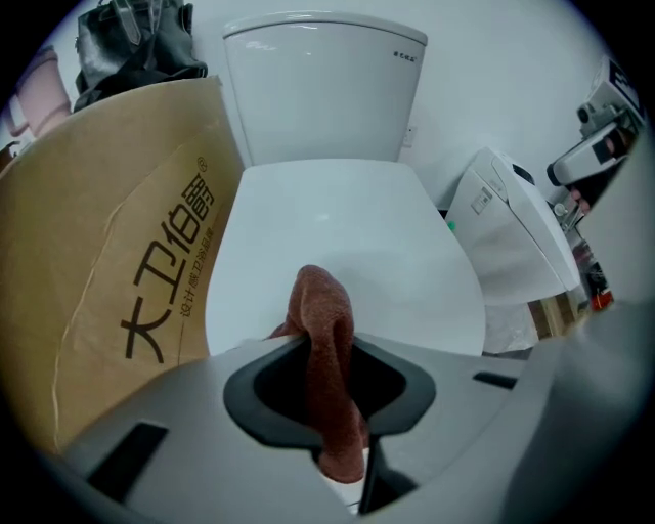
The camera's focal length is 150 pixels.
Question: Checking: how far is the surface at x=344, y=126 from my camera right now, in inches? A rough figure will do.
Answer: ~10 inches

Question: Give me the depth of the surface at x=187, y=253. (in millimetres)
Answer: ~219 millimetres

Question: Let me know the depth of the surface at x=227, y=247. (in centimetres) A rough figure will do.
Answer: ~19 centimetres

